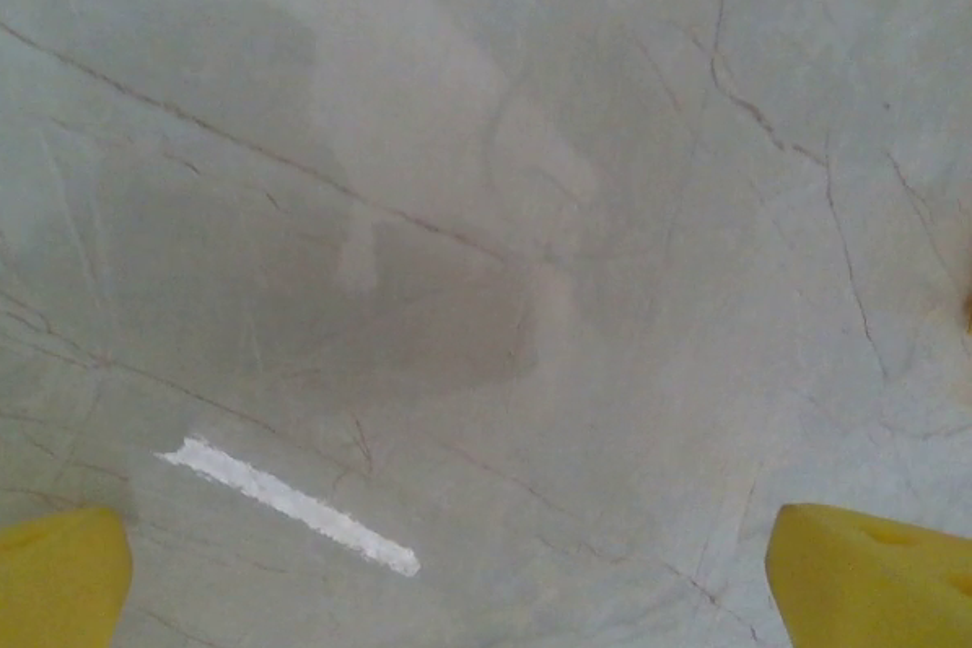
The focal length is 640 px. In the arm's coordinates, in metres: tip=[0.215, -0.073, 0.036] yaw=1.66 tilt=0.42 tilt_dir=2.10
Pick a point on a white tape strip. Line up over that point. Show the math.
White tape strip: pixel (292, 505)
Going straight down, the gripper lands at: (400, 467)
Error right in the image ≈ -0.018 m
Error up in the image ≈ -0.003 m
Image right, in the arm's axes = (cos(yaw), sin(yaw)) = (cos(1.66), sin(1.66)) = (-0.089, 0.996)
Image up, in the arm's axes = (-sin(yaw), cos(yaw)) = (-0.996, -0.089)
Move = error right × image right + error up × image up = -0.018 × (-0.089, 0.996) + (-0.003) × (-0.996, -0.089) = (0.005, -0.018) m
Target = tip + move = (0.215, -0.073) + (0.005, -0.018) = (0.220, -0.091) m
Length of the move = √(0.005² + (-0.018)²) = 0.019 m
Lined up to begin with (within 0.02 m)? 0.019 < 0.02, so yes
